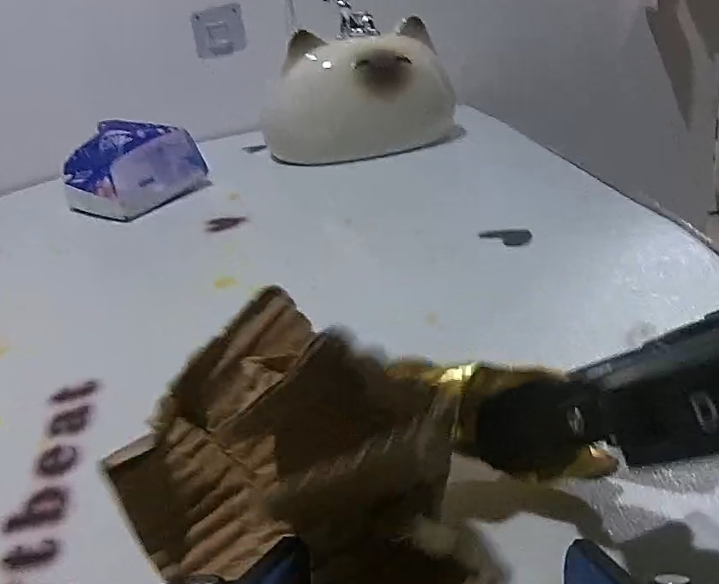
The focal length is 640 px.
> The surface at (x=492, y=216) is it farther from camera than the surface at (x=316, y=170)? Yes or no?
no
> depth from camera for the surface at (x=30, y=179)
0.690m
> Give me the depth of the surface at (x=717, y=529).
0.161m
